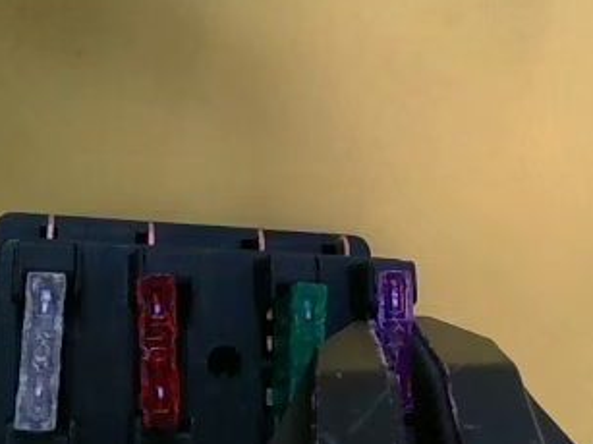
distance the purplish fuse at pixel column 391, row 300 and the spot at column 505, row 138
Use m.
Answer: Approximately 0.064m.
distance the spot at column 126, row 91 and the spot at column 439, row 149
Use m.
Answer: Approximately 0.062m.
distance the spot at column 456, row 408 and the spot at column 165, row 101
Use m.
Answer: Approximately 0.092m.
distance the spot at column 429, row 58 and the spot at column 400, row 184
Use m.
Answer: Approximately 0.030m.
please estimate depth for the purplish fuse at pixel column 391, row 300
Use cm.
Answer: Approximately 10.8cm.
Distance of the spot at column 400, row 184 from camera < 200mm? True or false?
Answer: True.
